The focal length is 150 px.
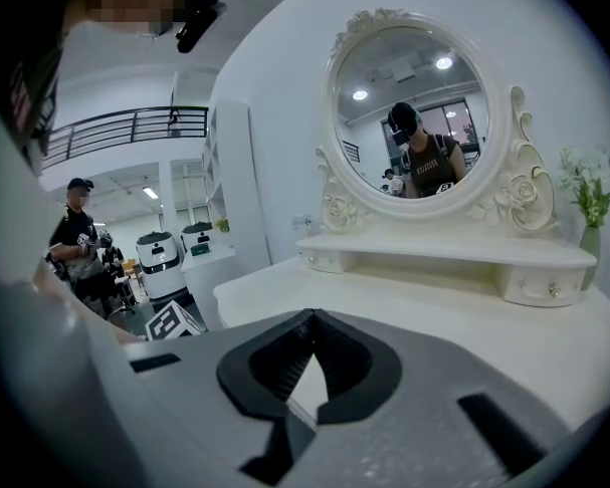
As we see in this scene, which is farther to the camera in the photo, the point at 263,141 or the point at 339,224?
the point at 263,141

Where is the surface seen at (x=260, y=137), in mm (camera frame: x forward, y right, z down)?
(867, -306, -716)

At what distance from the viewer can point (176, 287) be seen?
1.745m

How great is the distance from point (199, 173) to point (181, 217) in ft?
3.914

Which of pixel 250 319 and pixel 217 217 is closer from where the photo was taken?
pixel 250 319

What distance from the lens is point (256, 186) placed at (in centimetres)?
104.5

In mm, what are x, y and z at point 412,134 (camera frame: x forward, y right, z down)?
(282, 277, -284)

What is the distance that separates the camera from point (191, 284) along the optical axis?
819 mm

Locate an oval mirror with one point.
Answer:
(417, 123)

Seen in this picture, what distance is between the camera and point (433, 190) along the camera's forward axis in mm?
286

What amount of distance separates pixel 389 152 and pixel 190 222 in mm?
4400

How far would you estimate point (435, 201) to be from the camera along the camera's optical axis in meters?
0.276

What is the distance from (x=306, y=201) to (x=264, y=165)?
47.4cm

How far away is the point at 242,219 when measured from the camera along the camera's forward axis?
39.66 inches

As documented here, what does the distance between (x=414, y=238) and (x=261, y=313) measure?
1.310 ft

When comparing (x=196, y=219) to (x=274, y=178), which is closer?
(x=274, y=178)

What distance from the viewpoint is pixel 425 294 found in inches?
9.90

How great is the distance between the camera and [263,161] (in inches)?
35.43
